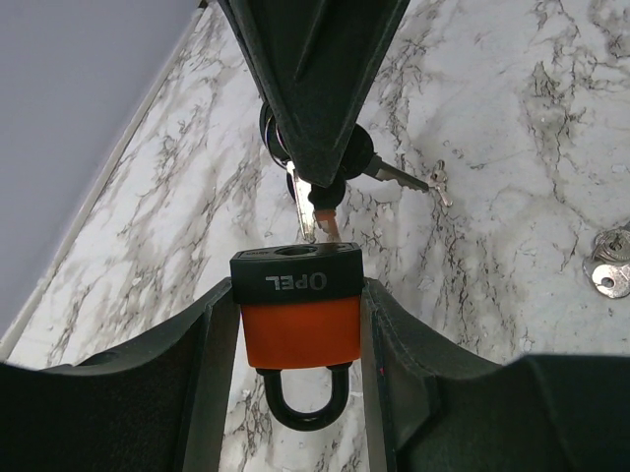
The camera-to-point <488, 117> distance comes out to 30.4 cm.
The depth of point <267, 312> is 13.1 cm.
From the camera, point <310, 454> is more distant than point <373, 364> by 13.3 cm.
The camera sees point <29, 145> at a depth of 46.8 cm.
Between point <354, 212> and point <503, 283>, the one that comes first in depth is point <503, 283>.
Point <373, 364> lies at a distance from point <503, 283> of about 16.8 cm.
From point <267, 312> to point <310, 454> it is 15.0 cm.
